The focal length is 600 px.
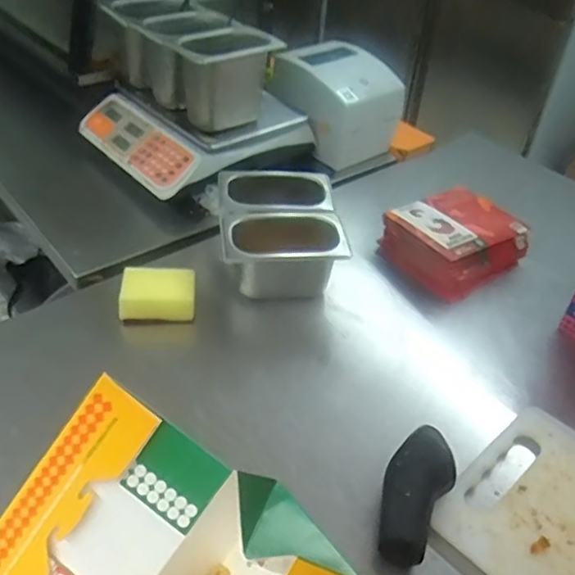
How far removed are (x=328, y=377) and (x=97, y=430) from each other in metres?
0.432

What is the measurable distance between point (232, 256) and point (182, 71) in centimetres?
38.5

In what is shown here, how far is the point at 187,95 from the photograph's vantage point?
104.6 cm

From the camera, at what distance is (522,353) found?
900mm

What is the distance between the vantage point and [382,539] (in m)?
0.592

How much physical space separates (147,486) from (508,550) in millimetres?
403

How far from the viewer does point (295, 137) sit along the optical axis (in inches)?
45.53

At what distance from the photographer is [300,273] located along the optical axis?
2.830ft

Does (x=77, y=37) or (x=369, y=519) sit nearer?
(x=369, y=519)

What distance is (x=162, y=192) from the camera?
105.6 centimetres

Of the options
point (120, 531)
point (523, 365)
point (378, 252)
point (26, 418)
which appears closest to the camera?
point (120, 531)

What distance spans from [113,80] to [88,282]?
0.521 meters

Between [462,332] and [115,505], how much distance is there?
0.658 metres

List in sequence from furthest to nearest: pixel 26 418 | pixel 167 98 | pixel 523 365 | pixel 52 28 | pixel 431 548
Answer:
pixel 52 28 → pixel 167 98 → pixel 523 365 → pixel 26 418 → pixel 431 548

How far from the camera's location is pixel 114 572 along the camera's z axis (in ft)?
1.328

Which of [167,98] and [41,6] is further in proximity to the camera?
[41,6]

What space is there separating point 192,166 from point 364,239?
0.327m

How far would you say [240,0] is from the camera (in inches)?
56.15

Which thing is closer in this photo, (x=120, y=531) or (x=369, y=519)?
(x=120, y=531)

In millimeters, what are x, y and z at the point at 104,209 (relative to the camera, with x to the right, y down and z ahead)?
(-349, -149, 1149)

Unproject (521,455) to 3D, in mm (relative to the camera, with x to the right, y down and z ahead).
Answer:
(274, 196, 706)

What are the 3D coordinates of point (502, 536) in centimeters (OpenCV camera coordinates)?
(22.3, 25.8, 62.5)

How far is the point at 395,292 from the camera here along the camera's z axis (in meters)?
0.973
